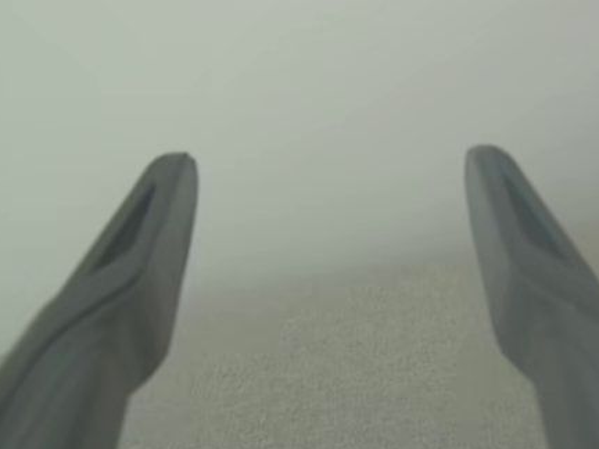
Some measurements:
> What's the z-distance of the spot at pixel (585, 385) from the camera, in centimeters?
around 7 cm
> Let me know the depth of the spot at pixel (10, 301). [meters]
around 0.70 m
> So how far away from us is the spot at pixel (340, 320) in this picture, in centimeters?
around 40 cm
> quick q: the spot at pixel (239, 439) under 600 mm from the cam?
yes
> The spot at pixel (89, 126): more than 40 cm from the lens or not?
yes
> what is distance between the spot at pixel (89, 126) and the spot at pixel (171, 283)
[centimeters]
around 52 cm
